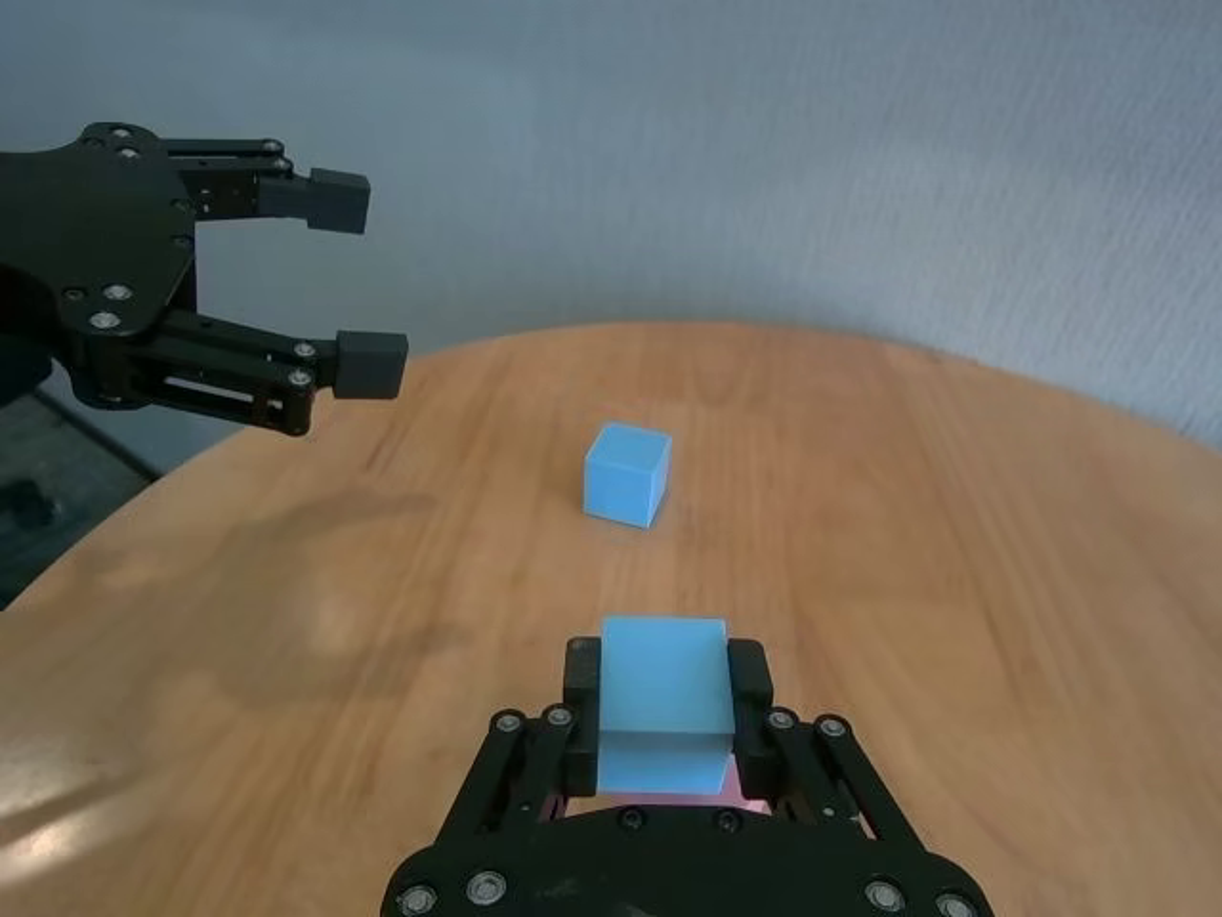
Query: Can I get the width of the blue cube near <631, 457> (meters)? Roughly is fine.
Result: 0.03 metres
